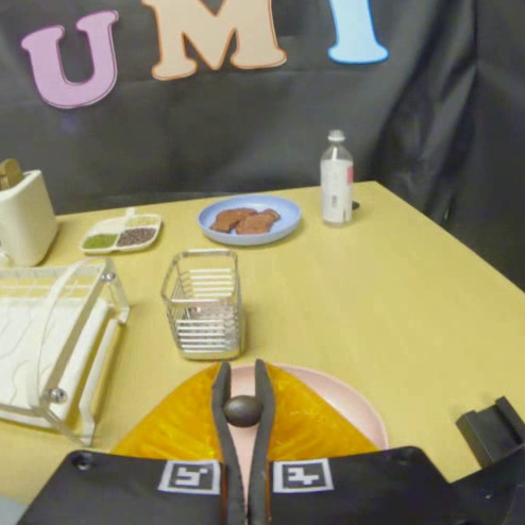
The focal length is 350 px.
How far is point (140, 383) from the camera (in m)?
0.359
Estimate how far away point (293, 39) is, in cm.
79.7
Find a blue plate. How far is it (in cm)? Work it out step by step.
Pixel: (259, 200)
Edge pixels: (198, 220), (300, 220)
Size in pixels = 300 - 198 = 102 px
True size ≈ 21.1 cm
Depth = focal length * true size / size in pixels = 350 * 21.1 / 102 = 72.4 cm
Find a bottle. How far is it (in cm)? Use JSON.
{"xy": [335, 168], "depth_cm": 61.5}
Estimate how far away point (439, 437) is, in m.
0.246
